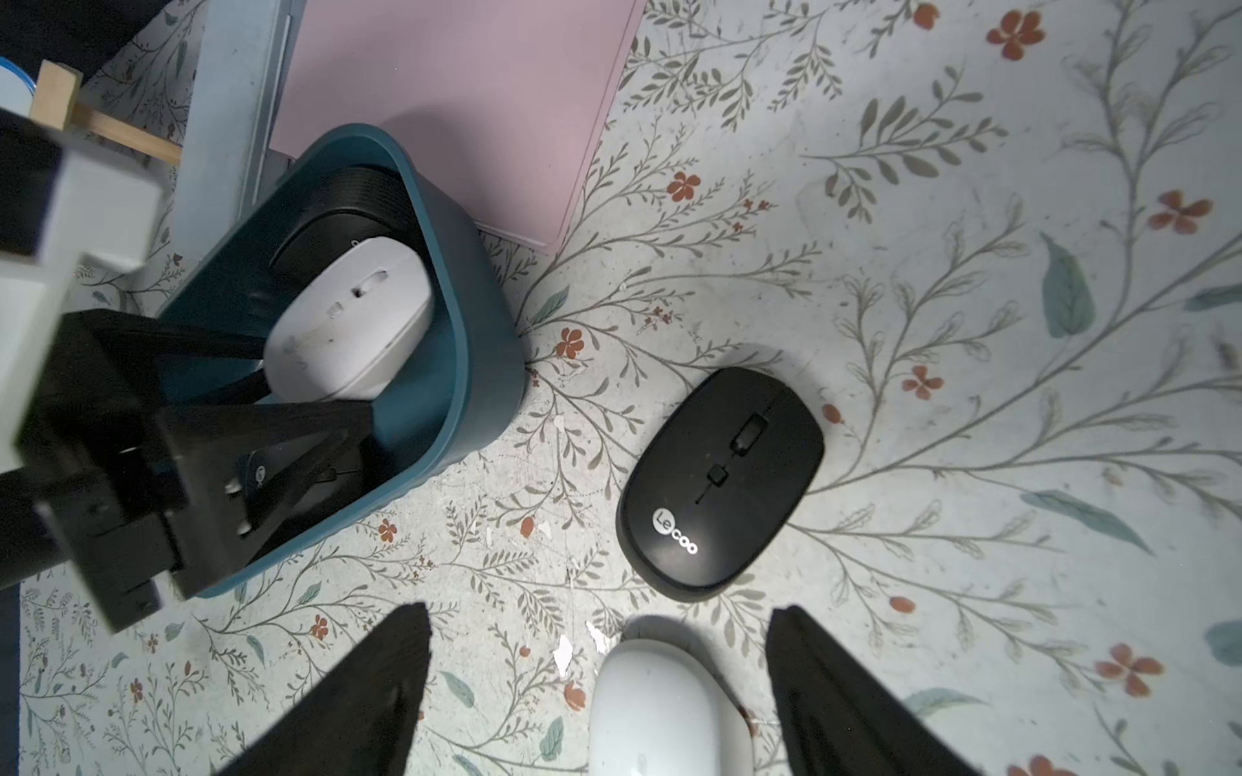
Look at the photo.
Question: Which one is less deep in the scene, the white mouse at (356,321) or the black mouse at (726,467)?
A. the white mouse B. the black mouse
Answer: B.

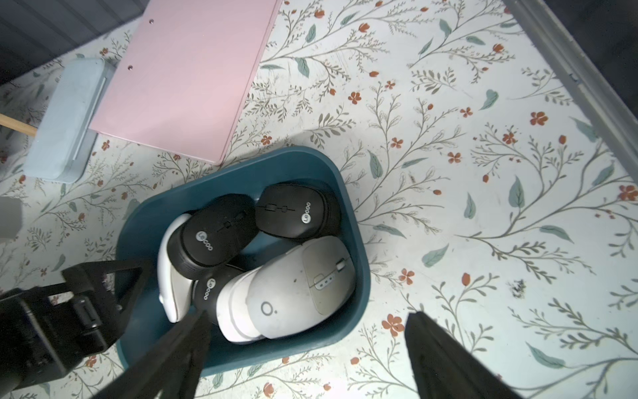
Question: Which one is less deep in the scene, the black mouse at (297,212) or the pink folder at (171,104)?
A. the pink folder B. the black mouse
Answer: B.

